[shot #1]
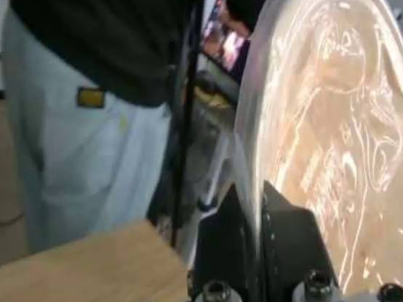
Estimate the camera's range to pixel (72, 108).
643 mm
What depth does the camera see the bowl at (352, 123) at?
201 mm
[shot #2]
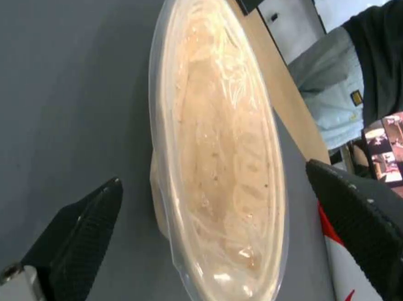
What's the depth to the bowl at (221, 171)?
203 mm
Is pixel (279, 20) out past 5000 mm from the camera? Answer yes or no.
No
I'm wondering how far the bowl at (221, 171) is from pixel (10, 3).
170 mm
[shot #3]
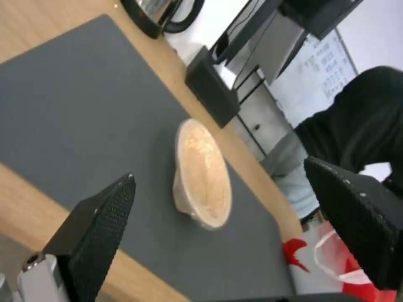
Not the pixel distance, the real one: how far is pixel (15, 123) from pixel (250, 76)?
2976 mm
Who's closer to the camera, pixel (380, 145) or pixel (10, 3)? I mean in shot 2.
Pixel (10, 3)
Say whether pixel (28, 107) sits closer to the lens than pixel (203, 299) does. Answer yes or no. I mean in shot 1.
No
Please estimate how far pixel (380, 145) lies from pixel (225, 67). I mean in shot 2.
1769 mm
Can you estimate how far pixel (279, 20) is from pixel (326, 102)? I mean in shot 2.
2147 mm
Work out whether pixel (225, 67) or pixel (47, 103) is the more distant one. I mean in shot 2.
Pixel (225, 67)
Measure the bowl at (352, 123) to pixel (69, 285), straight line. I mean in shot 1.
436 mm
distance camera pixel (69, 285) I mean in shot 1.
503 mm
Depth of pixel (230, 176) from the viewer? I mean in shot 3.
652 mm
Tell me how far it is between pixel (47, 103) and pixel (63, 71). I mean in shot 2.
22 mm
